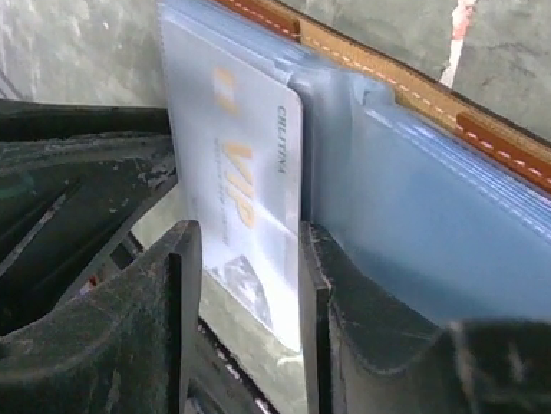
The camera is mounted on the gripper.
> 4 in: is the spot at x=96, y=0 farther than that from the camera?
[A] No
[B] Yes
[B]
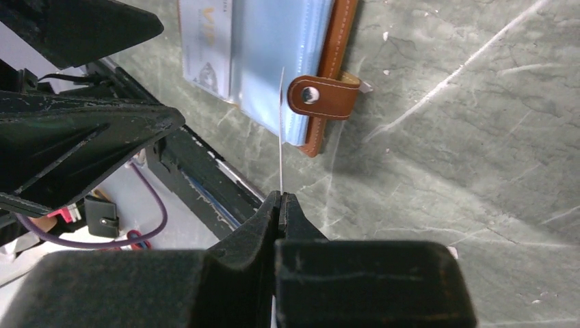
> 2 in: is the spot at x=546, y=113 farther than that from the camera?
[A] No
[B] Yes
[B]
